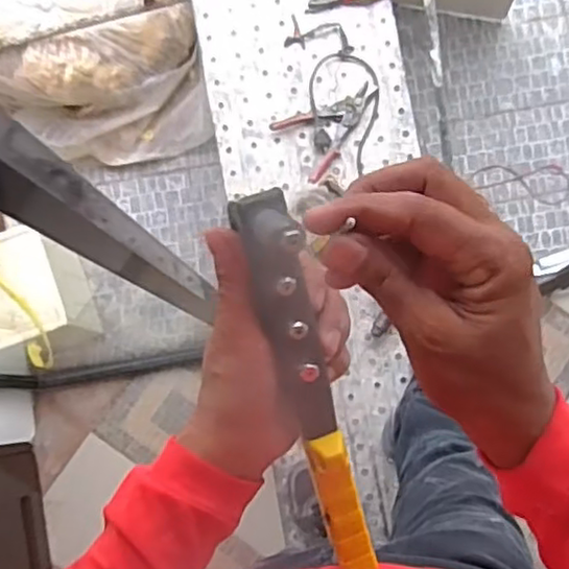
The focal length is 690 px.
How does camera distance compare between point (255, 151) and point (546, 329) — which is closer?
point (255, 151)

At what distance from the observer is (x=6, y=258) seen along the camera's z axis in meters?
2.10

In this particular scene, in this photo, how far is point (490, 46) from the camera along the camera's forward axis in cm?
241.6

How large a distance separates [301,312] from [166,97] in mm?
2136

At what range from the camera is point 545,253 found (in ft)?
7.59

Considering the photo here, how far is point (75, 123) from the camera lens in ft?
7.82

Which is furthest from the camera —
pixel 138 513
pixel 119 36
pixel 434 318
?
pixel 119 36

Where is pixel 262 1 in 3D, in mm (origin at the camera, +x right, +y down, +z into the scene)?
(-45, -613, 1547)

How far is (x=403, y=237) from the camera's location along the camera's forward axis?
0.28 meters

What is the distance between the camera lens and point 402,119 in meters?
1.47

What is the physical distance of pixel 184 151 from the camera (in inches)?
99.04

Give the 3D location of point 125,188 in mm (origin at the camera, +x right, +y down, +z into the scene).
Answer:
(-564, -340, 2541)

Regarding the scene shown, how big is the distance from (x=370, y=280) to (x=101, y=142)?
2.27m

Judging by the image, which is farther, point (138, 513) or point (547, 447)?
point (138, 513)

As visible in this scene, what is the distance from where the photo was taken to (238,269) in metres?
0.36

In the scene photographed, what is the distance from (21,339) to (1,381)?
240mm

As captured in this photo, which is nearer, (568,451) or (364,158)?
(568,451)

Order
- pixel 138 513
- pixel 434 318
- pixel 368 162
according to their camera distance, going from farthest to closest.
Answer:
1. pixel 368 162
2. pixel 138 513
3. pixel 434 318

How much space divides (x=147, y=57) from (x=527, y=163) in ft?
4.31

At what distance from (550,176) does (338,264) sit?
2.28m

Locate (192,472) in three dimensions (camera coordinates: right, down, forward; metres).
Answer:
(-0.049, 0.101, 0.367)

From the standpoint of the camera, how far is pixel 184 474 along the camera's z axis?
365 millimetres

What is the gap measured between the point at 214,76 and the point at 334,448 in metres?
1.28
